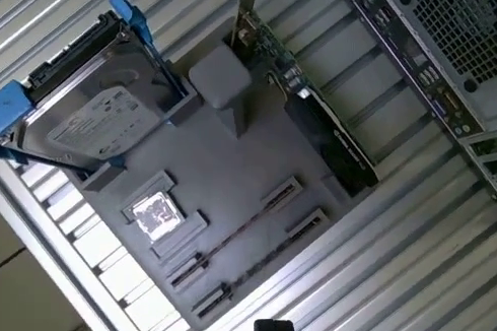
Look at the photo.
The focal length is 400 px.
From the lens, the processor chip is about 35.5 cm away.
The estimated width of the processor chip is 3.6 cm.
